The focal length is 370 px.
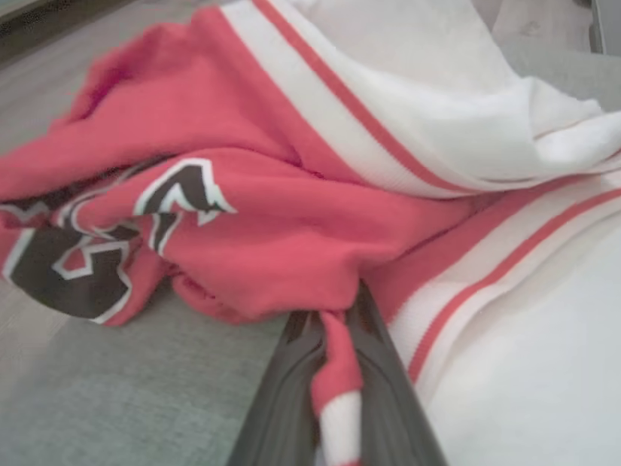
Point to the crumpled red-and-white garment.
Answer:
[276, 222]

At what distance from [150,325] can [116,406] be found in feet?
0.10

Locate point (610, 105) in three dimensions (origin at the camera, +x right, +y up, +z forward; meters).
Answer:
(0.154, 0.066, 0.179)

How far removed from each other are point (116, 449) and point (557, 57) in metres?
0.30

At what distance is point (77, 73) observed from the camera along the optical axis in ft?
4.07

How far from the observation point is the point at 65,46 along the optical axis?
142.0 centimetres

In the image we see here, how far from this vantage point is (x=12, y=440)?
0.12m

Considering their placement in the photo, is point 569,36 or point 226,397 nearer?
point 226,397

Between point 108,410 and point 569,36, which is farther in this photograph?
point 569,36

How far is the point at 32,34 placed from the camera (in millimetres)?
1555

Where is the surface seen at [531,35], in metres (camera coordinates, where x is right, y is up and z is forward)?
(0.692, 0.624, 1.133)

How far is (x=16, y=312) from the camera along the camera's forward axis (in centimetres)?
61.0

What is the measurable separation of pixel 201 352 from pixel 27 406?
65mm

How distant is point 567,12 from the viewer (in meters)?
1.24

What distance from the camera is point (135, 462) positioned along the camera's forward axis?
10.2cm

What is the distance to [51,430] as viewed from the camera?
116 millimetres

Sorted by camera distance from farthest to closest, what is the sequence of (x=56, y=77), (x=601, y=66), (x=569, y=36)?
(x=56, y=77)
(x=569, y=36)
(x=601, y=66)

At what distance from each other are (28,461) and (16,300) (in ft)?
2.14
